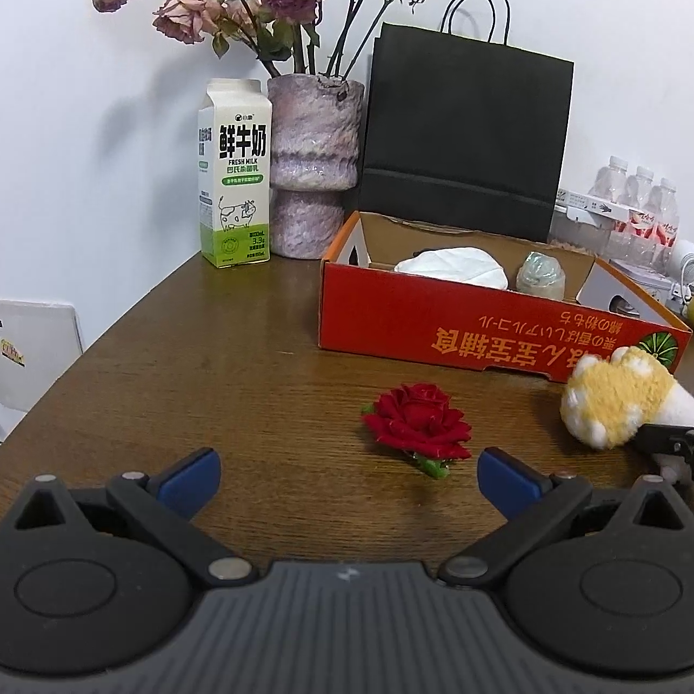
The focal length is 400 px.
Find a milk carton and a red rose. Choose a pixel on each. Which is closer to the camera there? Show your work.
Milk carton: at (235, 109), depth ≈ 38.0 cm
Red rose: at (415, 419), depth ≈ 20.2 cm
Compare the depths: 20.2 < 38.0
Closer: red rose
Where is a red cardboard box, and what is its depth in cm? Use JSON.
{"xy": [382, 312], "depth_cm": 28.9}
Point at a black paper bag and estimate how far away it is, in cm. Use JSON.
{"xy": [466, 126], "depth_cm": 42.3}
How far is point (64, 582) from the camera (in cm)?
4.4
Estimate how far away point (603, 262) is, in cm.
43.1
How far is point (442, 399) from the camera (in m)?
0.216
